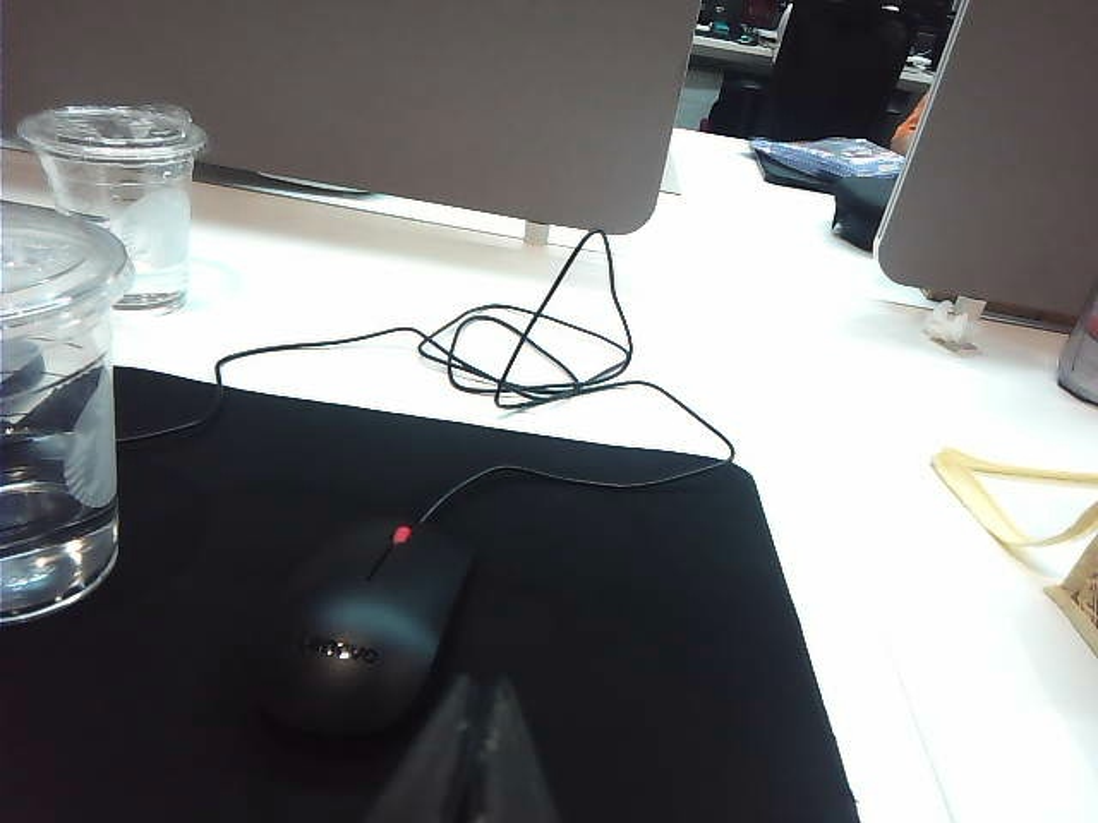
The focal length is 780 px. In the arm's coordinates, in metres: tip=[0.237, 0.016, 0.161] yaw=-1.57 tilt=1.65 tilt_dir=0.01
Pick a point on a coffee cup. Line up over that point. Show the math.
Coffee cup: pixel (52, 414)
Going straight down, the gripper lands: below the image
Offset right in the image ≈ -0.142 m
Offset up in the image ≈ 0.142 m
Image right, in the arm's axes = (cos(yaw), sin(yaw)) = (cos(-1.57), sin(-1.57)) = (0.001, -1.000)
Image up, in the arm's axes = (-sin(yaw), cos(yaw)) = (1.000, 0.001)
Move = offset right × image right + offset up × image up = -0.142 × (0.001, -1.000) + 0.142 × (1.000, 0.001) = (0.142, 0.142) m
Target = tip + move = (0.237, 0.016) + (0.142, 0.142) = (0.379, 0.158) m
Distance to move = √(0.142² + 0.142²) = 0.201 m
Lined up already (within 0.02 m)? 0.201 ≥ 0.02, so no
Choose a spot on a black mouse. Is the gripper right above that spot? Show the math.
Black mouse: pixel (362, 626)
Going straight down, the gripper lands: below the image
Offset right in the image ≈ -0.040 m
Offset up in the image ≈ 0.126 m
Image right, in the arm's axes = (cos(yaw), sin(yaw)) = (cos(-1.57), sin(-1.57)) = (0.001, -1.000)
Image up, in the arm's axes = (-sin(yaw), cos(yaw)) = (1.000, 0.001)
Move = offset right × image right + offset up × image up = -0.040 × (0.001, -1.000) + 0.126 × (1.000, 0.001) = (0.126, 0.040) m
Target = tip + move = (0.237, 0.016) + (0.126, 0.040) = (0.363, 0.056) m
Distance to move = √(0.126² + 0.040²) = 0.132 m
Lined up (within 0.02 m)? 0.132 ≥ 0.02, so no
